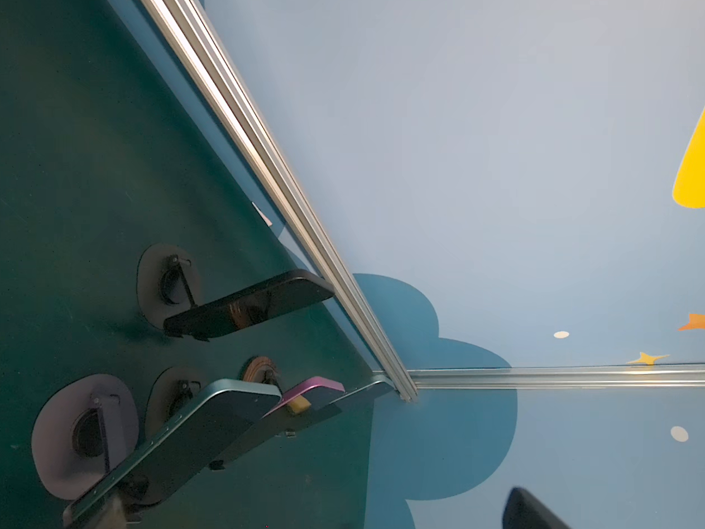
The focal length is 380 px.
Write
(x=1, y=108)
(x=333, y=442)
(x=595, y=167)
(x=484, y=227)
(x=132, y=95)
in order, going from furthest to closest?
(x=333, y=442) → (x=484, y=227) → (x=595, y=167) → (x=132, y=95) → (x=1, y=108)

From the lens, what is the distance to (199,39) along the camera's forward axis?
1.039 ft

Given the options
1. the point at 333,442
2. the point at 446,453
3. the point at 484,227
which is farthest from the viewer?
the point at 446,453

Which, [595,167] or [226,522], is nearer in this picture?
[226,522]

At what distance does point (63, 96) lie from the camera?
282 millimetres

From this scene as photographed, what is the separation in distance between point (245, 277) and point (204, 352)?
0.116 meters

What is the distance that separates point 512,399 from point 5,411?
2.865ft

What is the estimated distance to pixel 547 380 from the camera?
2.732 feet

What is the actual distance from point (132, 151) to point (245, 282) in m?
0.194

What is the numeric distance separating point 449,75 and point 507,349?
578mm

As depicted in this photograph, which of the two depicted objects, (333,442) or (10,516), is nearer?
(10,516)

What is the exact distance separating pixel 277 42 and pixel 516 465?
81.8cm

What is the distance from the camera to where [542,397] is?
0.833 meters

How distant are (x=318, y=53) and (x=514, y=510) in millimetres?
380

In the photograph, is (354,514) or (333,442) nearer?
(333,442)

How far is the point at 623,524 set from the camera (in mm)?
685

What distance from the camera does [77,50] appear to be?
300 millimetres

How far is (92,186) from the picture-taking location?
0.964 feet

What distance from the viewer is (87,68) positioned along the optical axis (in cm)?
30.6

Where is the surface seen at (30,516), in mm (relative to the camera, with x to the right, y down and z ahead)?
(-215, 156, 218)

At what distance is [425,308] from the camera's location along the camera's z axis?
70.6 cm

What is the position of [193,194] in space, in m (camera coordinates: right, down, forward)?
(-0.178, -0.071, 0.406)

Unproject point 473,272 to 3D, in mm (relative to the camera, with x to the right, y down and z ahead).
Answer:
(187, 16, 612)
